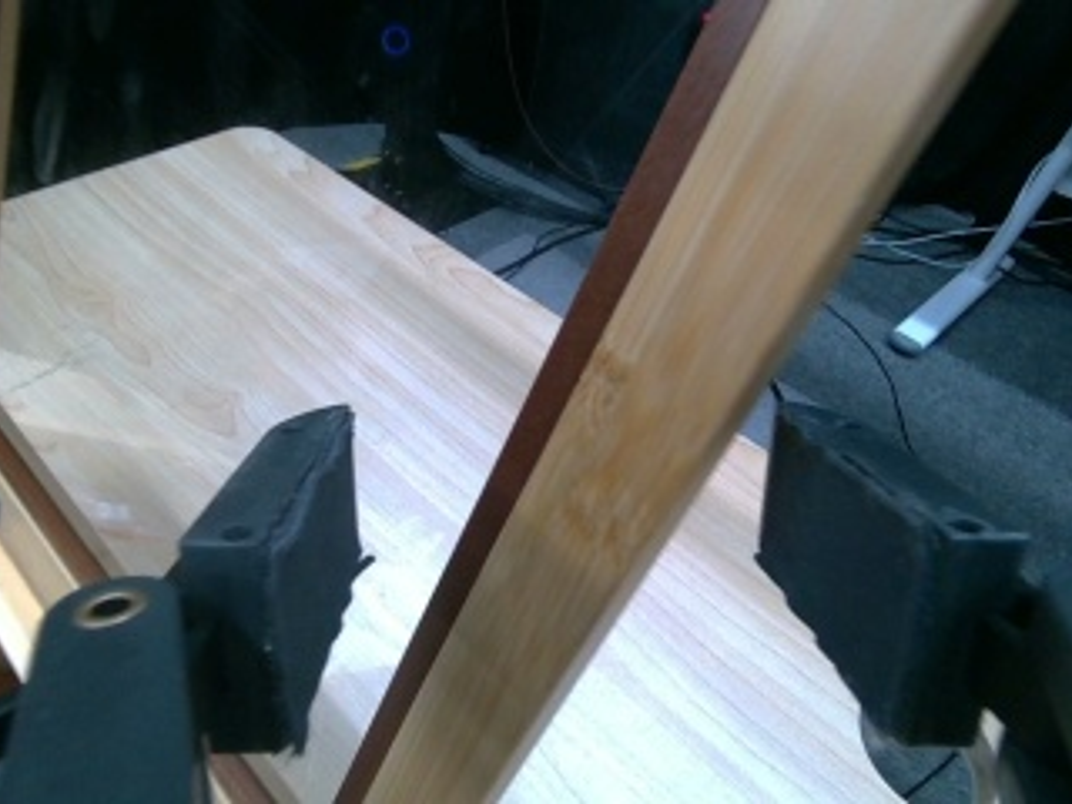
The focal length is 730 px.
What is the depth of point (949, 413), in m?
1.35
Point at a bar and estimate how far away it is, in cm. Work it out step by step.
Pixel: (624, 417)
Endpoints: (563, 328), (732, 437)
Size in the image = √((732 − 563)² + (437 − 328)²) = 201 px
Real size ≈ 2.5 cm
Distance = focal length × real size / size in the image = 730 × 2.5 / 201 = 9.1 cm
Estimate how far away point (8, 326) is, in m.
0.21
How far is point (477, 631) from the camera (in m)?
0.11
